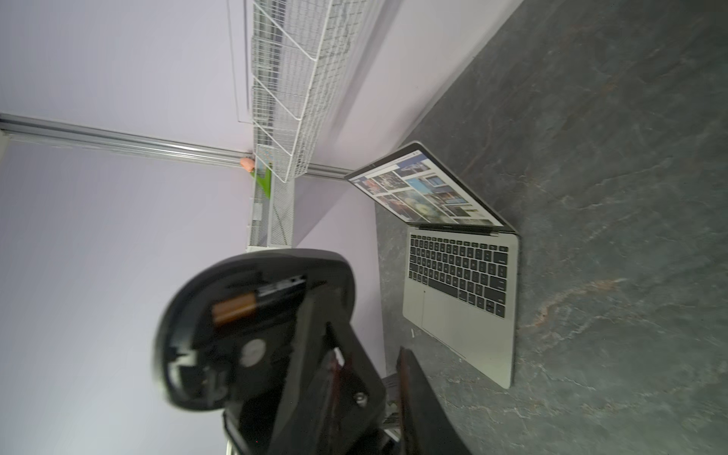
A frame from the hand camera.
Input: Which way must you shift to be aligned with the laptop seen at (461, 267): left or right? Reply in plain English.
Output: I'm going with right.
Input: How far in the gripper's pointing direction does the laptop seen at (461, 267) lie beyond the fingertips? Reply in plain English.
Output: 328 millimetres in the pointing direction.
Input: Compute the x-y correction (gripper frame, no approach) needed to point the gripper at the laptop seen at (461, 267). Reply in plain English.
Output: Shift 174 millimetres right and 196 millimetres down.
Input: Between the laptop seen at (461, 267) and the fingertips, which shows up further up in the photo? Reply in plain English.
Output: In the photo, the laptop seen at (461, 267) appears further up.
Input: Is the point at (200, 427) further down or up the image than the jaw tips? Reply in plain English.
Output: The point at (200, 427) is further down in the image.
